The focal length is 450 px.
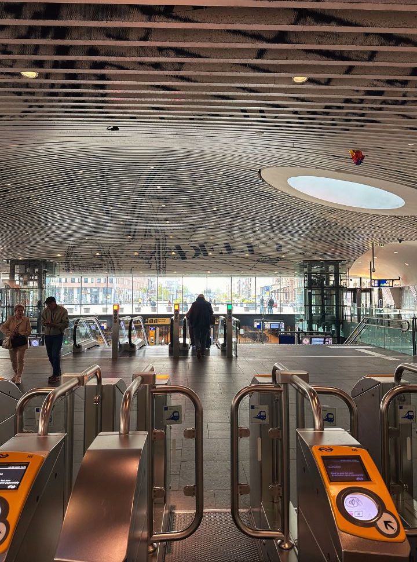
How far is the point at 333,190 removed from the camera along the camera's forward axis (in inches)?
615

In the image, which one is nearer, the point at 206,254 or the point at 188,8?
the point at 188,8

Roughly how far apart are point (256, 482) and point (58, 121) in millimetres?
6269

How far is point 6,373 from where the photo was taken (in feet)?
30.4

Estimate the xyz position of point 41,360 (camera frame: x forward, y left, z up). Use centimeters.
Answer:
(1141, 426, -202)

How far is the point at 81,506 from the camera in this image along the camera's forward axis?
1.52 meters

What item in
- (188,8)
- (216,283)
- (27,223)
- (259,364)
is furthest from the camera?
(216,283)

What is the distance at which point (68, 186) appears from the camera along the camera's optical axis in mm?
12477

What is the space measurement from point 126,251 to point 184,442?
63.9 feet

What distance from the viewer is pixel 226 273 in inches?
1332

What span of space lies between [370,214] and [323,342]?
9363 mm

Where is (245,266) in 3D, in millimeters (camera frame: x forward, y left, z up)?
(29312, -2418, 933)

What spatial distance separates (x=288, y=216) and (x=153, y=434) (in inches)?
567

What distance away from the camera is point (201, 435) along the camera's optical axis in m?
2.45

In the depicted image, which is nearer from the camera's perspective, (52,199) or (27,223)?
(52,199)

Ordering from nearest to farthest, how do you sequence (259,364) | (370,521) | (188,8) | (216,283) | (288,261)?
(370,521), (188,8), (259,364), (288,261), (216,283)

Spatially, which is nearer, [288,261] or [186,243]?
[186,243]

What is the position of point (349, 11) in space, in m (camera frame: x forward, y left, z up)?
(4.63, -1.47, 2.79)

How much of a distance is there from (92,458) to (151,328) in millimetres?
30339

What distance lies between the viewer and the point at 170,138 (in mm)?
8219

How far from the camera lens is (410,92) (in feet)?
19.8

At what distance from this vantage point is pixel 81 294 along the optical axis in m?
34.9

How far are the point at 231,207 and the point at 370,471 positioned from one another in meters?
13.9
